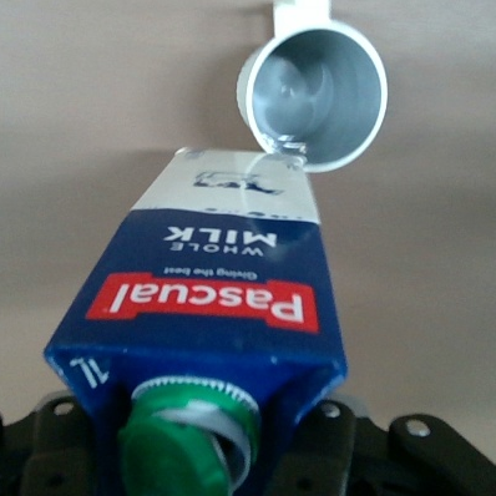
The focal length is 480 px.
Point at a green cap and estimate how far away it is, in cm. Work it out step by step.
Location: (171, 451)
Edges: (119, 436), (257, 436)
Apparent span = 257 − 119 = 138 px
Actual span ≈ 3.1 cm
Depth = focal length × actual span ÷ apparent span = 480 × 3.1 ÷ 138 = 10.8 cm
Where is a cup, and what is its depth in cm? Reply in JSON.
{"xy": [313, 87], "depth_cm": 36.1}
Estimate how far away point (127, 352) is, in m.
0.106
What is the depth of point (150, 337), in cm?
10.9
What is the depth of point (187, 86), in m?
0.358
